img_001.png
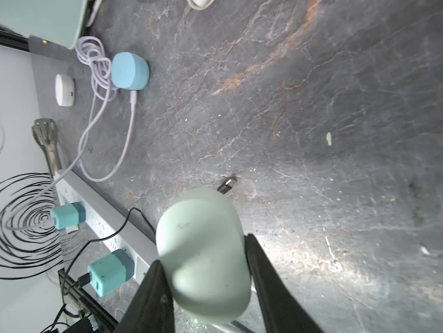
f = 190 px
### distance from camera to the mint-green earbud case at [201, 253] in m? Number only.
0.081

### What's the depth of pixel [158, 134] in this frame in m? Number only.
0.277

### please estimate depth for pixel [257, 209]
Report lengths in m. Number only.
0.189

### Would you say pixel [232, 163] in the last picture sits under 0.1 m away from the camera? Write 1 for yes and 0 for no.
0

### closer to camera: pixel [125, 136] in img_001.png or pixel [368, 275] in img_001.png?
pixel [368, 275] in img_001.png

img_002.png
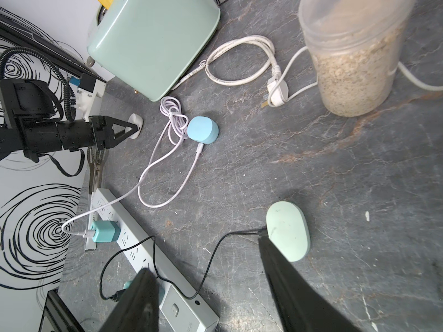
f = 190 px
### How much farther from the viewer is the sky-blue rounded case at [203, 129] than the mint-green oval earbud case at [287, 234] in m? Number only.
0.111

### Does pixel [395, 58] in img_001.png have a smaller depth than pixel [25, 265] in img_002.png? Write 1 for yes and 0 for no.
1

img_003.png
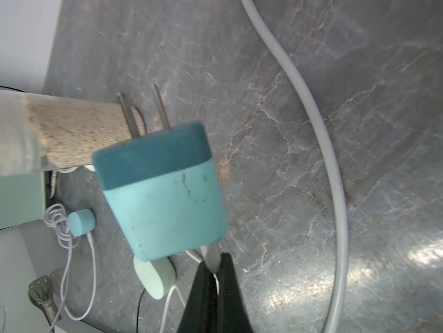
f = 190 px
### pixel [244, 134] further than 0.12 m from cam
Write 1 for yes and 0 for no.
1

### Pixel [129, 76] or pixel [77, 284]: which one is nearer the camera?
pixel [129, 76]

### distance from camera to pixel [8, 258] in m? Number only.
0.543

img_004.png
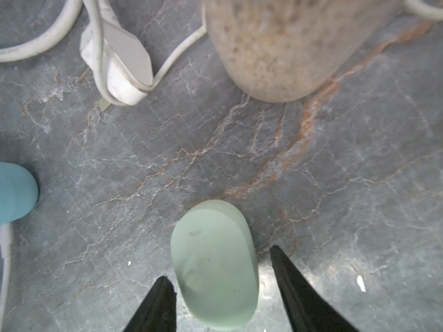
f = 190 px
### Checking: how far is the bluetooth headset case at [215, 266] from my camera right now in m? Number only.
0.089

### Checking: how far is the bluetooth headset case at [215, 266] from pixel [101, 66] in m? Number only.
0.110

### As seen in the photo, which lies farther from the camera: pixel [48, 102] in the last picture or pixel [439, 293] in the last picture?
pixel [48, 102] in the last picture

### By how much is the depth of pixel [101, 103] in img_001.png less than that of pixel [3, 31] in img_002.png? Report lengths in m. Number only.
0.146

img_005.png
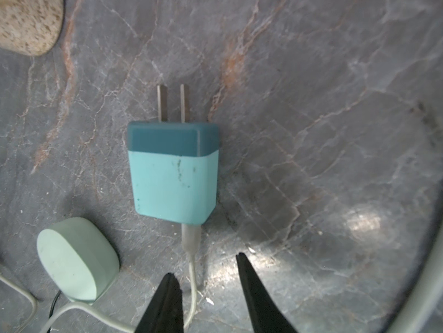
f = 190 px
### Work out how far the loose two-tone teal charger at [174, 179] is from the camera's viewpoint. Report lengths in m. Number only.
0.092

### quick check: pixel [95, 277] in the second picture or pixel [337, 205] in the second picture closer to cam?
pixel [337, 205] in the second picture

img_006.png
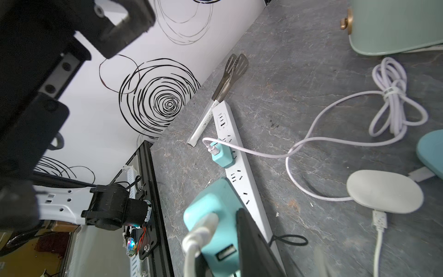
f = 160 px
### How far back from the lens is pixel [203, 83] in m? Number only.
0.669

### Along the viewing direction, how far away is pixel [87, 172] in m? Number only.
0.614

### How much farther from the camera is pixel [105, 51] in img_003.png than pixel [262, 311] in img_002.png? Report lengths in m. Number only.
0.091

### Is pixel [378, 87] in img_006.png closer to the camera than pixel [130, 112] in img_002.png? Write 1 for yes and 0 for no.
1

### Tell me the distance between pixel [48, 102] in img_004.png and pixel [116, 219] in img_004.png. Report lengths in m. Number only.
0.102

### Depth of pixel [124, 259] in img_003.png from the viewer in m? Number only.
0.290

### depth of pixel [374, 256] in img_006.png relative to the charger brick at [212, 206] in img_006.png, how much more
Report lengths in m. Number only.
0.111

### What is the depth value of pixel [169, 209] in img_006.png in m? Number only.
0.403

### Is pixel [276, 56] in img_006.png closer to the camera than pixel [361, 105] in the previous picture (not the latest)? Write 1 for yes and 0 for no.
0

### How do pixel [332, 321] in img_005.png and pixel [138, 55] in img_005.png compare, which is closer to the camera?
pixel [332, 321] in img_005.png

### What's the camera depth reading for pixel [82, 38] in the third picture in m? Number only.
0.359

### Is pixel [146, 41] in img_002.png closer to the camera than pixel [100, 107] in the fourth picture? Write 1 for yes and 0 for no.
0

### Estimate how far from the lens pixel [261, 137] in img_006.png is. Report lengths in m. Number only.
0.352

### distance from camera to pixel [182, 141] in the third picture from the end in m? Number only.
0.128

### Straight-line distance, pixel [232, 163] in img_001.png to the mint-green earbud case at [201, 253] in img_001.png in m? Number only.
0.134

